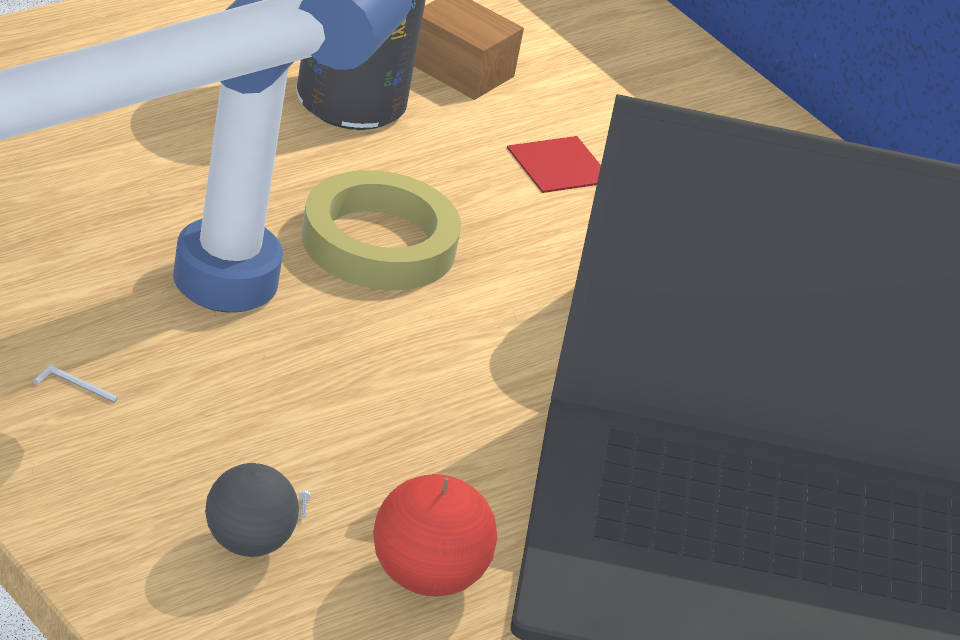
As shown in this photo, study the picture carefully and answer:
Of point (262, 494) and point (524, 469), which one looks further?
point (524, 469)

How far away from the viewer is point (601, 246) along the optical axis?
2.06 meters

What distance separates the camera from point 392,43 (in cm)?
229.4

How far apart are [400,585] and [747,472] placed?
0.26m

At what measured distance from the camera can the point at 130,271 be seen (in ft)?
7.08

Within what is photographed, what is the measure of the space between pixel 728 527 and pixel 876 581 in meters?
0.10

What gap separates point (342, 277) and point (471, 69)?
0.885 ft

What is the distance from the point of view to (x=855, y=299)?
81.08 inches

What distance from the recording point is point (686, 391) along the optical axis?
2091 mm

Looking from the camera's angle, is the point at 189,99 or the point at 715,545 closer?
the point at 715,545

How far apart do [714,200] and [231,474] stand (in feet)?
1.20

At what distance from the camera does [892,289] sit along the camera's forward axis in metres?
2.06

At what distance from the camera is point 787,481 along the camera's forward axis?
207.0cm

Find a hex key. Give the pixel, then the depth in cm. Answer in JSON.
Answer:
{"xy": [75, 381], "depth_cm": 204.8}

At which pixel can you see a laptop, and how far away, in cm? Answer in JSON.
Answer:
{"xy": [753, 394], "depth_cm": 208.8}

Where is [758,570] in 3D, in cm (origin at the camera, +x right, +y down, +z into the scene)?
(17.4, 15.7, 199.3)

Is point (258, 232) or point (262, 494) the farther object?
point (258, 232)

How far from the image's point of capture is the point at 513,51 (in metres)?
2.41

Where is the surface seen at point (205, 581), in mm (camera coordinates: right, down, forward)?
(-165, 158, 1920)
